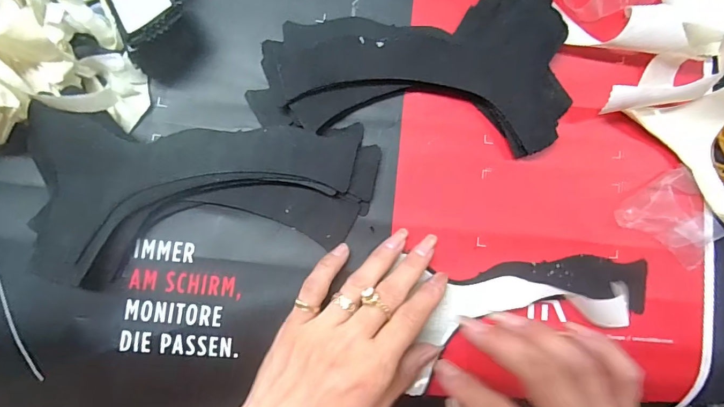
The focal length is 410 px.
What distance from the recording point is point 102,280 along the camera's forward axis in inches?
10.04

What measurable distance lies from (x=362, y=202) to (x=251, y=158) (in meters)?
0.075

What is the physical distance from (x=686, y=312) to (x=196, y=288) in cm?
33.4

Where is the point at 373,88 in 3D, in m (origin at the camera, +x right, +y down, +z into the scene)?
(0.008, -0.078, 0.274)

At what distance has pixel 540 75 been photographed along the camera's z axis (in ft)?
0.883

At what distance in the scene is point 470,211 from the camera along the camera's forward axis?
0.278 metres

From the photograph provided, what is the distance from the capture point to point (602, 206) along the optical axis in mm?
278

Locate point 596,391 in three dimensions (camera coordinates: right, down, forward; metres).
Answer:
(0.115, 0.092, 0.197)

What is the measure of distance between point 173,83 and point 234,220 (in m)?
0.100

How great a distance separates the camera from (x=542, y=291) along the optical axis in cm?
26.2

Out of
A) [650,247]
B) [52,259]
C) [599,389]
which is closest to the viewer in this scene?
[599,389]

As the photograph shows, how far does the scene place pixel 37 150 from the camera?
0.839 feet

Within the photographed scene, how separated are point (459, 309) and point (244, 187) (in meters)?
0.159

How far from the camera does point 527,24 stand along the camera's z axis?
0.882 ft

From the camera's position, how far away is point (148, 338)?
0.262m

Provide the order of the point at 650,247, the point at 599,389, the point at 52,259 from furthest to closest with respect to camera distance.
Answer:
the point at 650,247 → the point at 52,259 → the point at 599,389

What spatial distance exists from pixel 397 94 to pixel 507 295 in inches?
6.04

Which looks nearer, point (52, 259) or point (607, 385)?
point (607, 385)

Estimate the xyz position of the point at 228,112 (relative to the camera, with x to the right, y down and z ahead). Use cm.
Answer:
(-8.7, -6.0, 27.3)

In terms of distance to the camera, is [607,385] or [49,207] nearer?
[607,385]

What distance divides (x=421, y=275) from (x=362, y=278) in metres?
0.041

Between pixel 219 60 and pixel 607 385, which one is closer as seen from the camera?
pixel 607 385

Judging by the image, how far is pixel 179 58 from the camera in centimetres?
27.7
